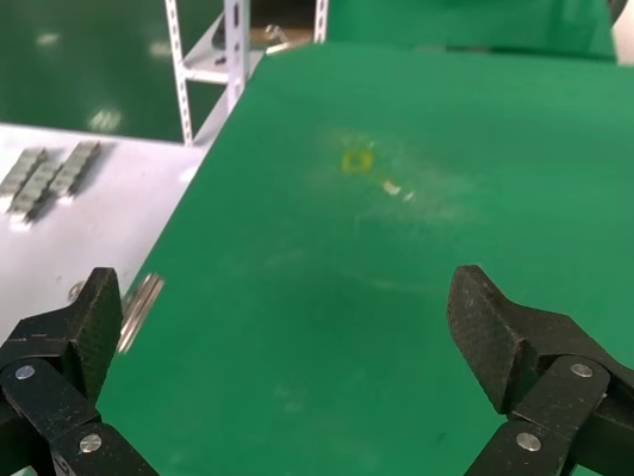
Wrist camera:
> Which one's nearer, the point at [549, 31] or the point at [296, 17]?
point at [549, 31]
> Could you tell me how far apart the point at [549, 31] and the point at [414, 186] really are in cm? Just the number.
87.6
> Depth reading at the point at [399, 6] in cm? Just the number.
118.1
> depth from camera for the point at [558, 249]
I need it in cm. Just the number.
46.4
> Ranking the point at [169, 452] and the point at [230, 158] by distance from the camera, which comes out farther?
point at [230, 158]
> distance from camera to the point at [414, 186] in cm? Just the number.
51.3
